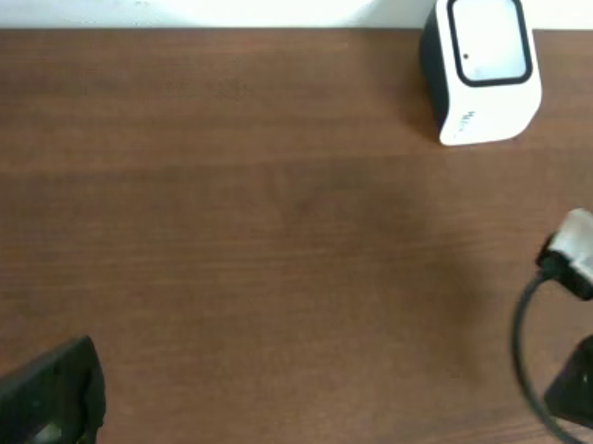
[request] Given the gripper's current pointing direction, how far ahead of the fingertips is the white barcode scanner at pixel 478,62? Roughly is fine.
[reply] It's 37 cm.
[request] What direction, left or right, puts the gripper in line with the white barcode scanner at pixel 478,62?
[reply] The answer is right.
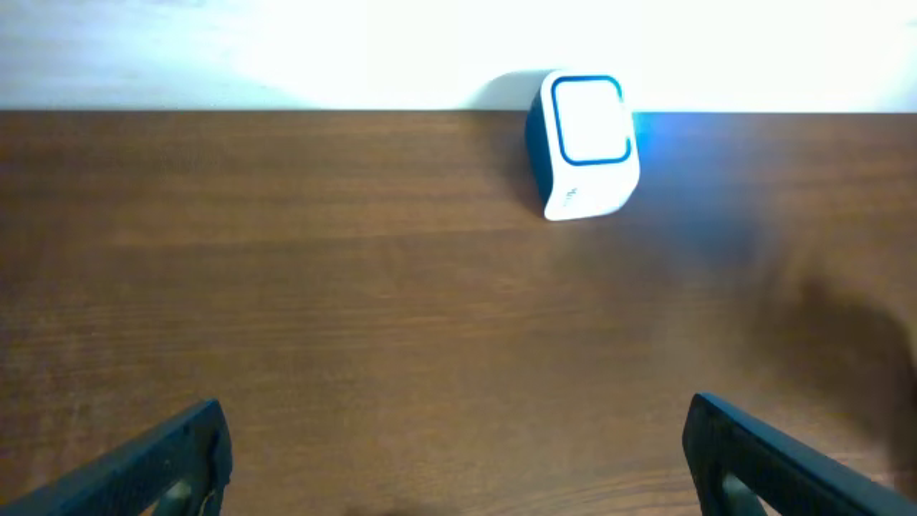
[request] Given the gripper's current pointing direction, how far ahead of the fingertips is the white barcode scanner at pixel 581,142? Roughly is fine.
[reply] It's 37 cm.
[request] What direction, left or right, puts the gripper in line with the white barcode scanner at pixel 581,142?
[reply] The answer is right.
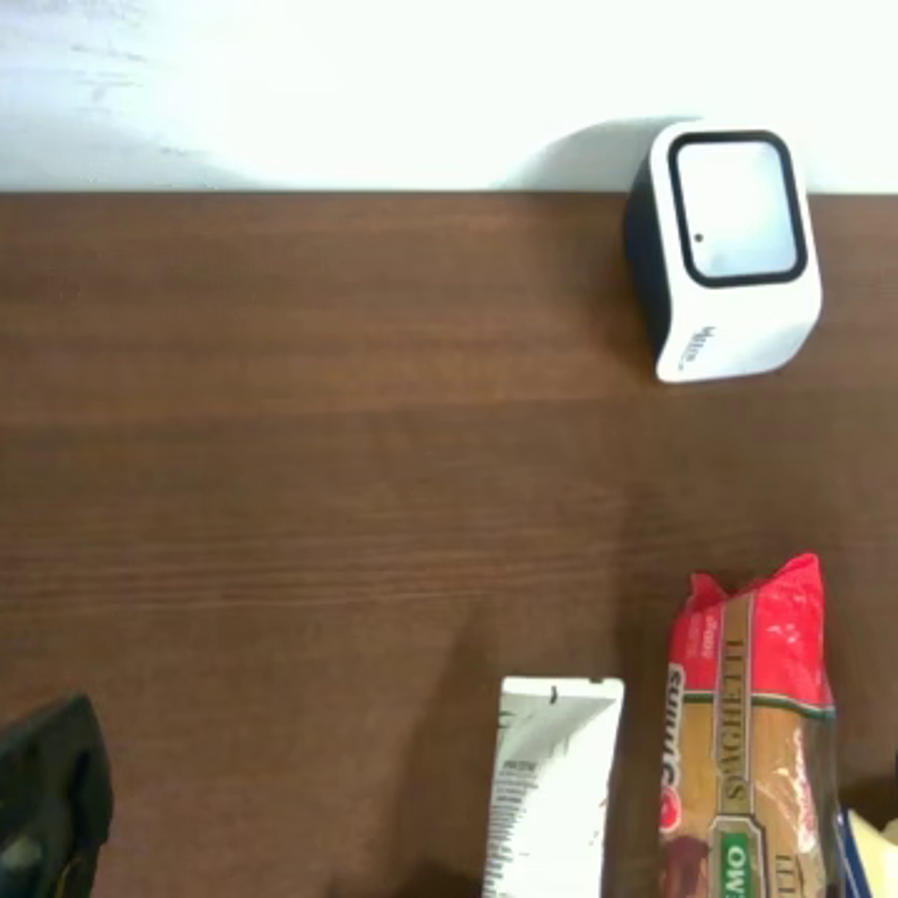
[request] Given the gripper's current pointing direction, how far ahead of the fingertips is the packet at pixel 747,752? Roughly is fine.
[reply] It's 18 cm.
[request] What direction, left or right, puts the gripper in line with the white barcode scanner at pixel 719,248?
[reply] The answer is right.
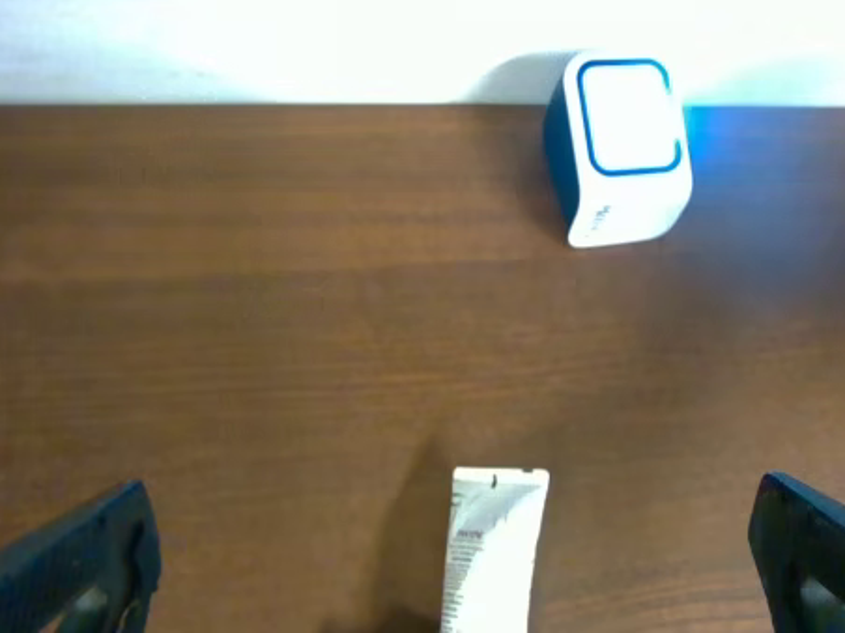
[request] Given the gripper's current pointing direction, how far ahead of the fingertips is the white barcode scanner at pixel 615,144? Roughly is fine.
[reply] It's 38 cm.
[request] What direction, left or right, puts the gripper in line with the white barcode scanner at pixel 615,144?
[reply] The answer is right.
